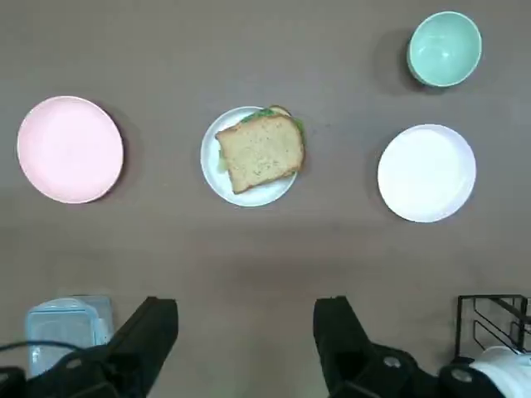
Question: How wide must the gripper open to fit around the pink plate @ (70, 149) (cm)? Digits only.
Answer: 19.8

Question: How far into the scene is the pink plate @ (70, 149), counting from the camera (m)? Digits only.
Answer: 0.615

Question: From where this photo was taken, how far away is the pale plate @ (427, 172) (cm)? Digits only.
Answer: 61.2

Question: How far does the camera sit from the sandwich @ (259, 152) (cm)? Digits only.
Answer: 54.1

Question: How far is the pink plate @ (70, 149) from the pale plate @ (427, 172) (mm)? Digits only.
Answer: 690

